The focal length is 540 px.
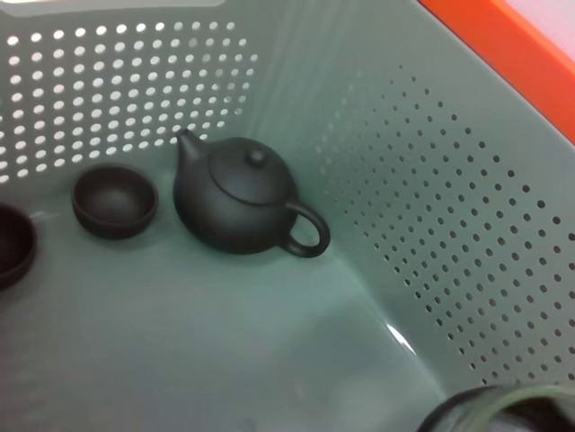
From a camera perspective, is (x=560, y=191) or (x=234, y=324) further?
(x=234, y=324)

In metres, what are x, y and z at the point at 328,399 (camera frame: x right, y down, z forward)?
(0.020, 0.100, 0.303)

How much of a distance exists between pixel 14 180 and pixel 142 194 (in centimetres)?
6.8

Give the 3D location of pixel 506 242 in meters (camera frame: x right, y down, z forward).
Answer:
(0.108, 0.012, 0.279)

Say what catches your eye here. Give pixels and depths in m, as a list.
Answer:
- dark teapot (238,199): 0.318 m
- small dark cup (113,201): 0.323 m

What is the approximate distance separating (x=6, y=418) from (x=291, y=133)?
0.231 m

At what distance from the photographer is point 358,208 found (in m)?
0.352

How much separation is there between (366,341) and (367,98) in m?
0.147

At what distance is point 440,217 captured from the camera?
0.305m

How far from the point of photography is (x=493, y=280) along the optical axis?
0.955 feet

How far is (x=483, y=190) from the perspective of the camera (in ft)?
0.917

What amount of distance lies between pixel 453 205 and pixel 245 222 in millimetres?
118

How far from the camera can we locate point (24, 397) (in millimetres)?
256

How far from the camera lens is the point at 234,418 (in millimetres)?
280

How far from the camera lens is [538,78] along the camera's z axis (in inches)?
9.63

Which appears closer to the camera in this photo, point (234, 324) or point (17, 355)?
point (17, 355)

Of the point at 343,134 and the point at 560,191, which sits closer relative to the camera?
the point at 560,191

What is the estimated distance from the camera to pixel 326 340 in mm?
327
